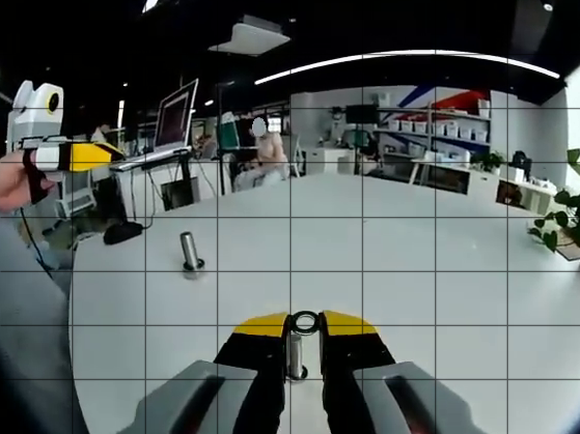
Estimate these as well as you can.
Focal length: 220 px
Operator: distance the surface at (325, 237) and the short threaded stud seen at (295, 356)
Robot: 30.0cm
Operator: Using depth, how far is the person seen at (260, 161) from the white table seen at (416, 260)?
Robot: 220.9cm
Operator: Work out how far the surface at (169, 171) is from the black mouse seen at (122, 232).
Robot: 170.3cm
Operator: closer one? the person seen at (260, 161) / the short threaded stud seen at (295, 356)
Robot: The short threaded stud
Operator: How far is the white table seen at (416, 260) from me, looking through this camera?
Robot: 32.3cm
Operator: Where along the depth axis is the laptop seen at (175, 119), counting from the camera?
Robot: 67.8cm
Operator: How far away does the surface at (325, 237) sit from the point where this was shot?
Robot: 42.4cm
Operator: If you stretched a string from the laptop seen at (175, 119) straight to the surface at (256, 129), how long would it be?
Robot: 167.6cm
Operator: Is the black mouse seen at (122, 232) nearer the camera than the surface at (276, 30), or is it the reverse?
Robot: The black mouse seen at (122, 232)
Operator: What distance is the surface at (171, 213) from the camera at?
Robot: 57.7cm
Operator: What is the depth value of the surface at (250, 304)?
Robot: 24.8cm
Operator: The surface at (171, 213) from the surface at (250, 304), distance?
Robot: 45.9cm
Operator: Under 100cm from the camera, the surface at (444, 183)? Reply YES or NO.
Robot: NO
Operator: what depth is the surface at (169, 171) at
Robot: 185.0cm
